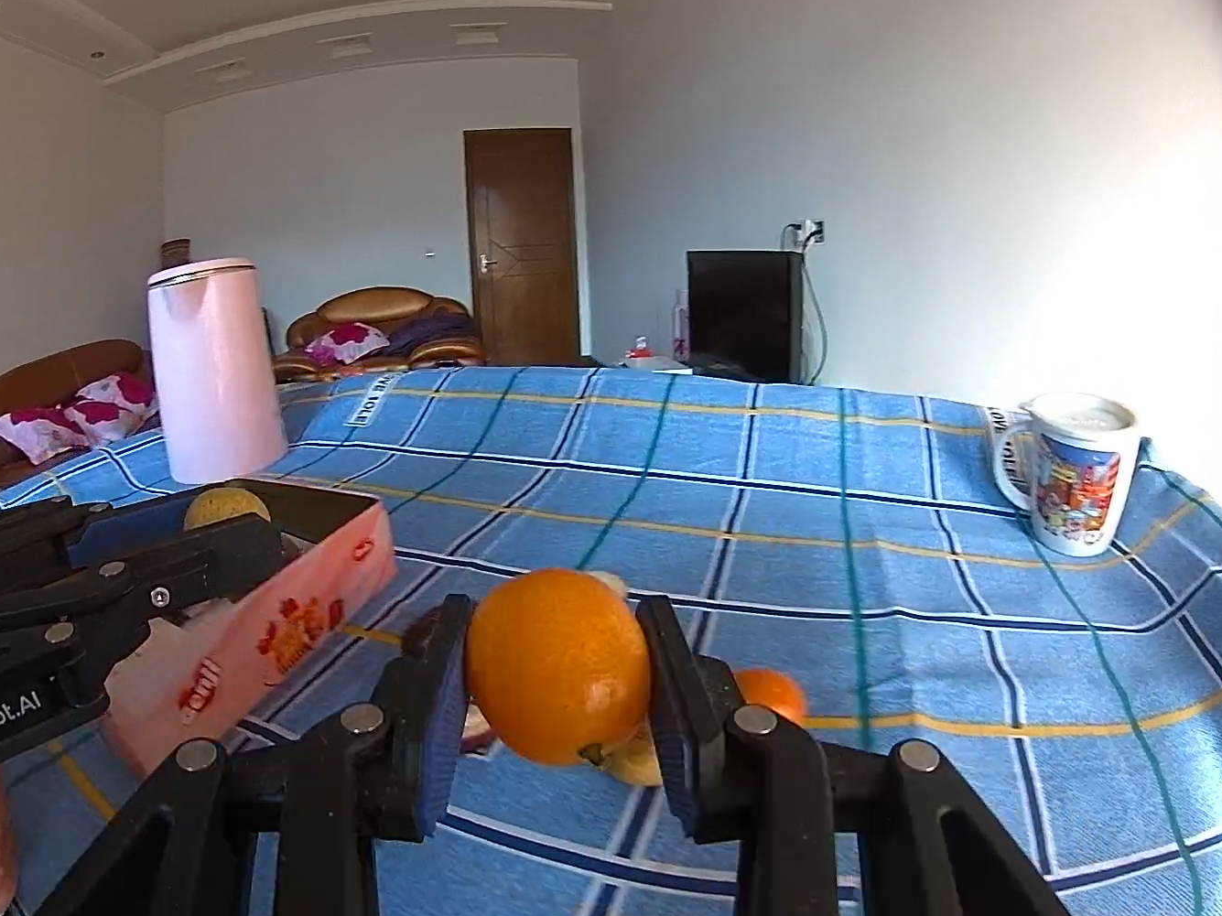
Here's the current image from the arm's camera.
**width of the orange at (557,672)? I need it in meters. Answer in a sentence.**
Side to side, the width of the orange at (557,672) is about 0.034 m.

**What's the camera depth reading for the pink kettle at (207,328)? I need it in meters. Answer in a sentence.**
In camera coordinates, the pink kettle at (207,328) has a depth of 0.451 m.

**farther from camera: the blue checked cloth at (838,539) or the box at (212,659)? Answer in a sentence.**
Of the two, the blue checked cloth at (838,539) and the box at (212,659), the farther is the blue checked cloth.

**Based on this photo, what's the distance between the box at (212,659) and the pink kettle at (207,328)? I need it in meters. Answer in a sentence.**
The box at (212,659) and the pink kettle at (207,328) sit about 0.382 m from each other.

